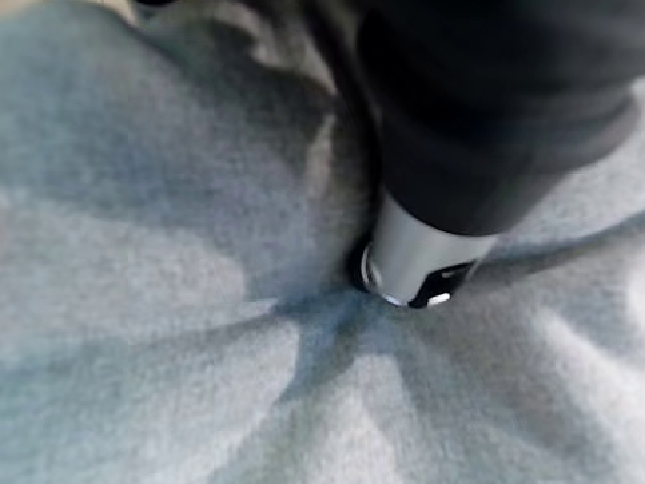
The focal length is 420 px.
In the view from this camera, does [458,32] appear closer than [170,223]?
Yes

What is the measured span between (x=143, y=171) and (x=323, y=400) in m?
0.06

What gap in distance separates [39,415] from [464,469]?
8.8cm

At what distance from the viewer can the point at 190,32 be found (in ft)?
0.28

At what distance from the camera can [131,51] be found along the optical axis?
0.276 feet

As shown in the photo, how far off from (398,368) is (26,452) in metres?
0.08

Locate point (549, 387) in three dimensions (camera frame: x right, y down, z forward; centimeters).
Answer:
(4.9, 3.1, 9.0)

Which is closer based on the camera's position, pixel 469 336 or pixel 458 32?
pixel 458 32

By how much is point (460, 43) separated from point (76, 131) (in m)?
0.07

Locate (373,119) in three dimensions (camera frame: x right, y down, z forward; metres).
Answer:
(0.010, -0.025, 0.087)

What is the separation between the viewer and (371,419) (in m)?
0.09

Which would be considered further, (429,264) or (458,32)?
(429,264)

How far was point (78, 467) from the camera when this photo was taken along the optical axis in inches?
3.14

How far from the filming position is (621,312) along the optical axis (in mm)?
96

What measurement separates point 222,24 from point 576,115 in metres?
0.07

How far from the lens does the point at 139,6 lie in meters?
0.11

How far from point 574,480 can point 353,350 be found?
54 mm

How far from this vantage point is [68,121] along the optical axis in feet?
0.27

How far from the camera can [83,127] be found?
0.08 metres

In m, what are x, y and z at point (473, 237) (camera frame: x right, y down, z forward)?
(0.027, -0.001, 0.075)

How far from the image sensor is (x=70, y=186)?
0.08m
